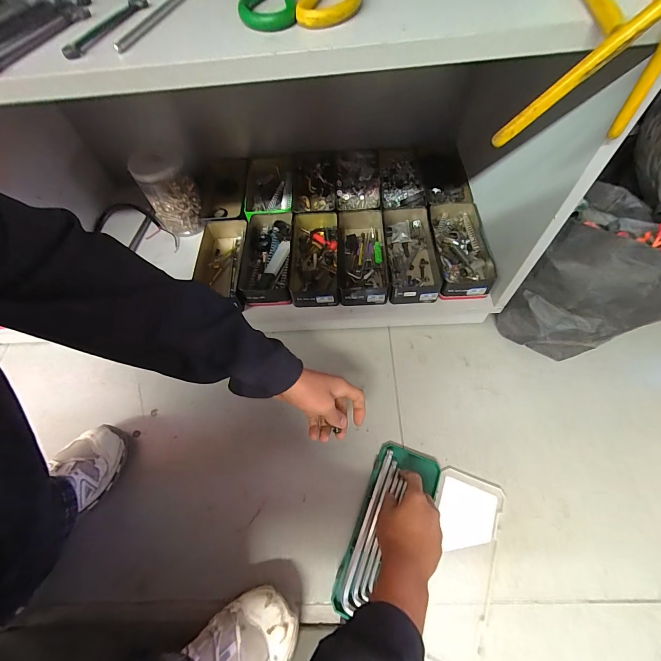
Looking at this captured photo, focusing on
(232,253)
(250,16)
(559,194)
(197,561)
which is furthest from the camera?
(232,253)

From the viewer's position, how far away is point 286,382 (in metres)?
0.378

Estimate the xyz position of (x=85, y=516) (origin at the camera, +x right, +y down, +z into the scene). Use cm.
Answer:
(-39.0, 29.6, 53.4)

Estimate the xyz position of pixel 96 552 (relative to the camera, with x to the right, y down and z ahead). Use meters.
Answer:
(-0.360, 0.341, 0.515)

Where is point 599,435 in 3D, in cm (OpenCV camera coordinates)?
(44.5, 17.4, 55.2)

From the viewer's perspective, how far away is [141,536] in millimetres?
524

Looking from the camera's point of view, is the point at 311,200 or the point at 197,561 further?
the point at 311,200

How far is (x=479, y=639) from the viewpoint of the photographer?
1.424 feet

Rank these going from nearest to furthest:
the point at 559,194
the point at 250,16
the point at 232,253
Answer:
the point at 250,16 → the point at 559,194 → the point at 232,253

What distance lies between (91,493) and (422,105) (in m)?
0.841

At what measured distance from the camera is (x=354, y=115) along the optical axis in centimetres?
62.2

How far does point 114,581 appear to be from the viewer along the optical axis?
19.69 inches

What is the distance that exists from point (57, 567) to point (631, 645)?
79.8 centimetres

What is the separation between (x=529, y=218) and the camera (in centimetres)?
47.3

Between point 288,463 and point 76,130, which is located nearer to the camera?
point 288,463

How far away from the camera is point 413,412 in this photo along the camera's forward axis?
0.581 meters

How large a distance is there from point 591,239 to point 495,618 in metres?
0.543

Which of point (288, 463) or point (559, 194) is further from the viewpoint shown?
point (288, 463)

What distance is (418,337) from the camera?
2.144 ft

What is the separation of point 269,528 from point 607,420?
0.585 meters

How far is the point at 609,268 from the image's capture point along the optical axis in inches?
19.44

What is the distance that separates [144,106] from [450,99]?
61.0 cm

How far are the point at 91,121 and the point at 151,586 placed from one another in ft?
2.900
